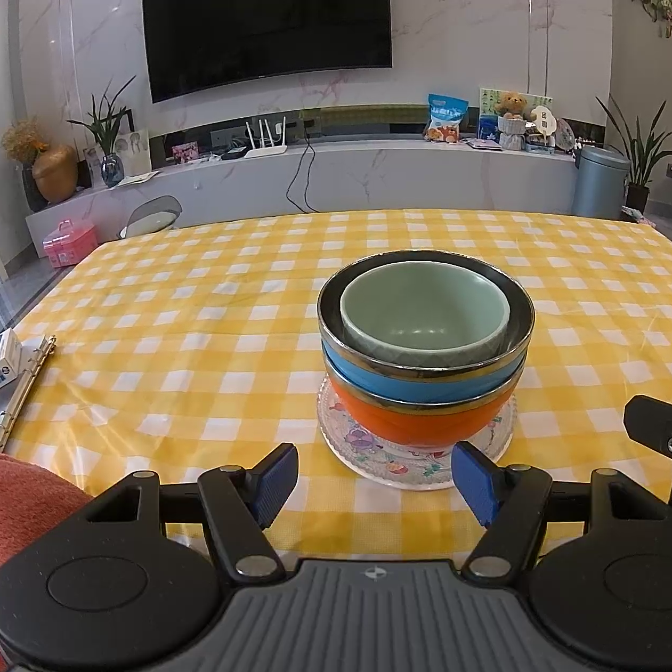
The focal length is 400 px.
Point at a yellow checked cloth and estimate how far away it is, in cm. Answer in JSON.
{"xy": [187, 362], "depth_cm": 34.5}
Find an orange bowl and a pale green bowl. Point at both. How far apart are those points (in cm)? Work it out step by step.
Orange bowl: pixel (451, 424), depth ≈ 20.2 cm
Pale green bowl: pixel (406, 314), depth ≈ 23.6 cm
Offset in the image plane ≈ 6.4 cm
Depth offset = 23.6 - 20.2 = 3.4 cm
Total distance = sqrt(offset in the image plane^2 + depth offset^2) = sqrt(6.4^2 + 3.4^2) = 7.2 cm
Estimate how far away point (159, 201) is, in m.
1.213
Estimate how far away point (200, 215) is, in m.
1.654
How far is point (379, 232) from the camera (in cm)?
55.3
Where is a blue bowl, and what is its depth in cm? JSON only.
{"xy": [406, 390], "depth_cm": 19.1}
